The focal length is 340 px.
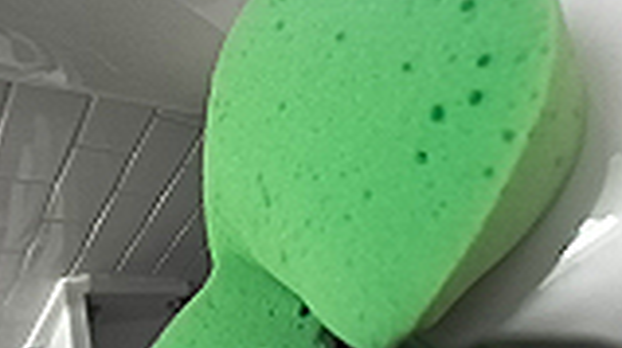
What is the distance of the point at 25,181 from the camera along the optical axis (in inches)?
18.03

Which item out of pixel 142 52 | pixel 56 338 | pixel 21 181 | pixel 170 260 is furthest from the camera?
pixel 170 260

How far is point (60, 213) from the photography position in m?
0.52

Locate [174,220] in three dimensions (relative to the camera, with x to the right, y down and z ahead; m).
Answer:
(-0.270, 0.093, 0.662)

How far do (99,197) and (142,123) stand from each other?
15.9cm

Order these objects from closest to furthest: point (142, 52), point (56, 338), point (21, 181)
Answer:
point (142, 52), point (21, 181), point (56, 338)

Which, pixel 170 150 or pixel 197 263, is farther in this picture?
pixel 197 263

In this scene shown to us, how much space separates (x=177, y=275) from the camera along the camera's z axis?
2.655ft

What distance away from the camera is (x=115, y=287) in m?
0.69

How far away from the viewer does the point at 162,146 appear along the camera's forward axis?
0.53 meters

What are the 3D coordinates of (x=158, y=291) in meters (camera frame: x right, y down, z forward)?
(-0.349, 0.269, 0.764)

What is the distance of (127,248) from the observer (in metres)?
0.65

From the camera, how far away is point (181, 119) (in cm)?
49.5

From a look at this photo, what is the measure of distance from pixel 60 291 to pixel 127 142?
0.35 m

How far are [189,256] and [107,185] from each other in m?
0.30

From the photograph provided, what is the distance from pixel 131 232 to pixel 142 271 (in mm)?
145

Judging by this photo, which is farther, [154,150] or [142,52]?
[154,150]

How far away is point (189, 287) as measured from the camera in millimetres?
857

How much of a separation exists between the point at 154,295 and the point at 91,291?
0.470 feet

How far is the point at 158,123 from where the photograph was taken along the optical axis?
0.49 metres

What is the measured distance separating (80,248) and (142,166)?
21.3 cm

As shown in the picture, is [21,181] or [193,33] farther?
[21,181]

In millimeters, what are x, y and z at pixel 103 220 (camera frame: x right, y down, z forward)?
(-358, 81, 575)
